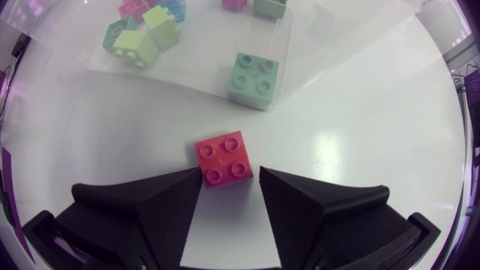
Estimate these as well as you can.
The span of the small red four-stud duplo brick from edge to edge is 3.3 centimetres.
The camera is separated from the small red four-stud duplo brick by 11.8 centimetres.
